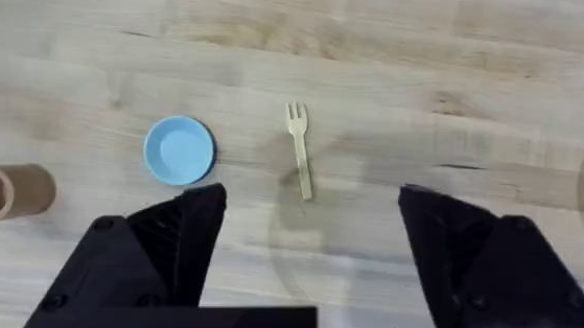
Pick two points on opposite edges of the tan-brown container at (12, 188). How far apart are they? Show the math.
Actual size ≈ 5.6 cm
Edge pixels: (12, 165), (14, 217)
Size in pixels = √((14 - 12)² + (217 - 165)²) = 52 px
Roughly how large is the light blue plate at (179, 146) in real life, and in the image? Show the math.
Actual size ≈ 7.9 cm
Edge pixels: (144, 150), (214, 150)
Size in pixels = 214 - 144 = 70 px
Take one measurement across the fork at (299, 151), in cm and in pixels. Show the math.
Actual size ≈ 11.2 cm
Edge pixels: (296, 102), (303, 199)
Size in pixels = √((303 - 296)² + (199 - 102)²) = 97 px
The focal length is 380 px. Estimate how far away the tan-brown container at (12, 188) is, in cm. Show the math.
Distance from the camera = focal length × actual size / size in pixels = 380 × 5.6 / 52 = 40.9 cm
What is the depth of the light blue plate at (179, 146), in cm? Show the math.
Distance from the camera = focal length × actual size / size in pixels = 380 × 7.9 / 70 = 42.9 cm
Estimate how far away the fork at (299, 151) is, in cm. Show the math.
Distance from the camera = focal length × actual size / size in pixels = 380 × 11.2 / 97 = 43.9 cm
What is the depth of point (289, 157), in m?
0.443
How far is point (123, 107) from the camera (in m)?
0.441
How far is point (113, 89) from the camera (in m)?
0.440
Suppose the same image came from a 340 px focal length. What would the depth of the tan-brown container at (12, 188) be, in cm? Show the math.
Distance from the camera = focal length × actual size / size in pixels = 340 × 5.6 / 52 = 36.6 cm
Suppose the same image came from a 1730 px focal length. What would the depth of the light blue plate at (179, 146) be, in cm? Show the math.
Distance from the camera = focal length × actual size / size in pixels = 1730 × 7.9 / 70 = 195.2 cm
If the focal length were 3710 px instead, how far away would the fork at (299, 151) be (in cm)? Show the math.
Distance from the camera = focal length × actual size / size in pixels = 3710 × 11.2 / 97 = 428.4 cm
